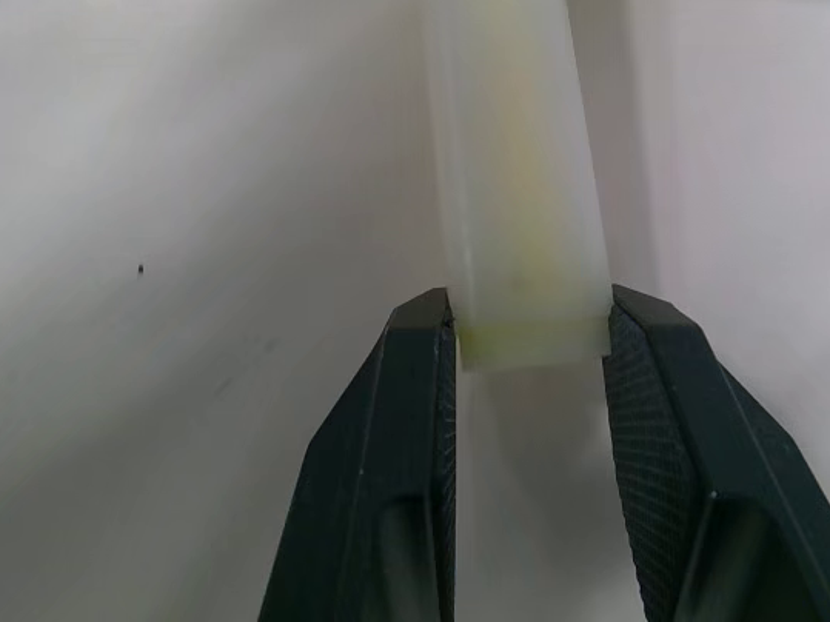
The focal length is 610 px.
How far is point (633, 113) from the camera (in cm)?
13.8
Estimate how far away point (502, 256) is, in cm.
8.5
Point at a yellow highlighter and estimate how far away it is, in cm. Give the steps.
Position in the image: (521, 217)
Opposite edges: (434, 128), (582, 112)
Apparent size = √((582 − 434)² + (128 − 112)²) = 149 px
Real size ≈ 2.2 cm
Distance = focal length × real size / apparent size = 610 × 2.2 / 149 = 9.0 cm
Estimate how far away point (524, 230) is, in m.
0.085
